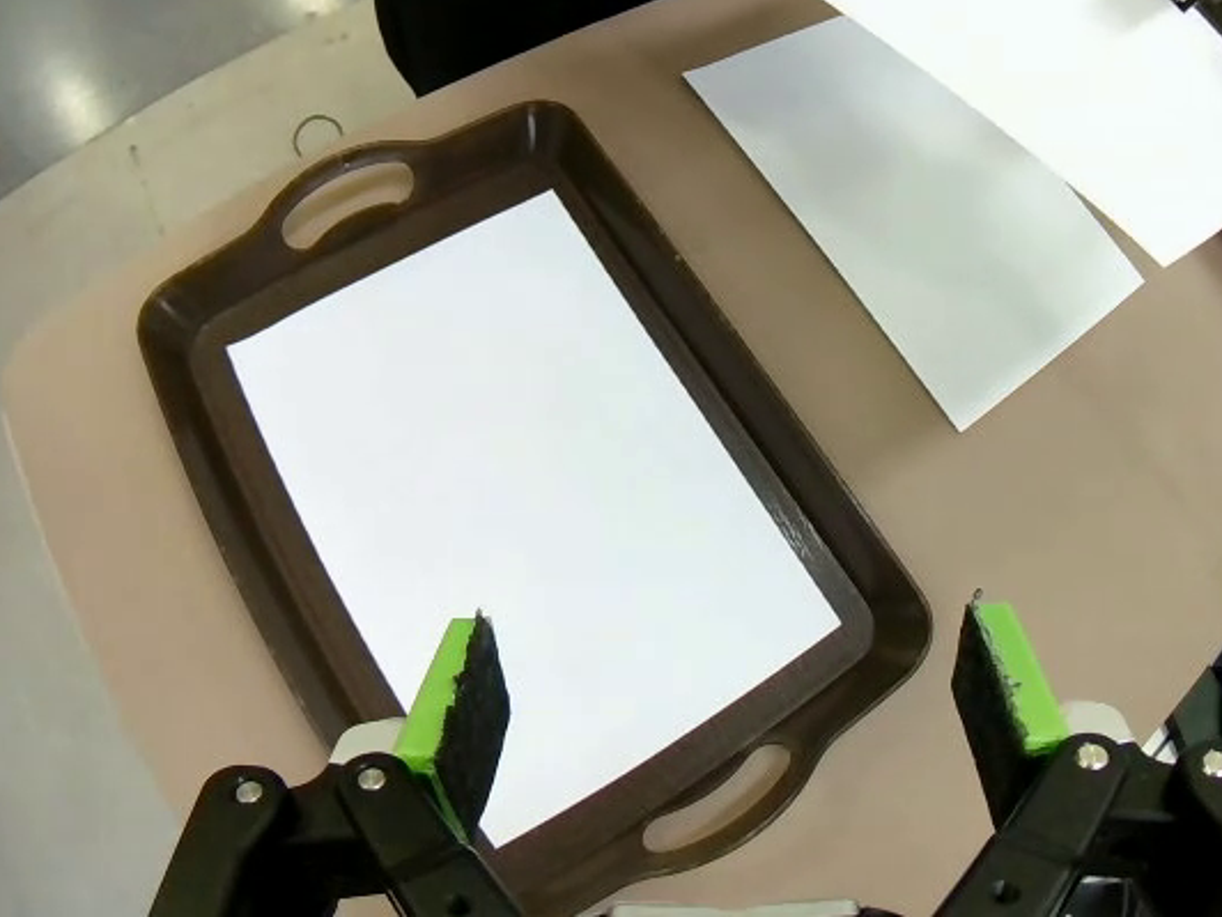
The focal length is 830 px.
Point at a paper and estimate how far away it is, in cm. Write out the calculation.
Location: (488, 444)
Opposite edges: (350, 610), (686, 393)
Size in the image = √((686 - 350)² + (610 - 393)²) = 400 px
Real size ≈ 21.1 cm
Distance from the camera = focal length · real size / size in the image = 830 · 21.1 / 400 = 43.8 cm
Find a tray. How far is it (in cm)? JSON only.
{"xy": [534, 148], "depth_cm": 48.5}
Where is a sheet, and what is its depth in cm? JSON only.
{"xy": [972, 256], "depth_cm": 52.7}
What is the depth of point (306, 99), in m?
1.394
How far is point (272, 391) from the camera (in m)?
0.407
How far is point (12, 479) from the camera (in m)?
1.062
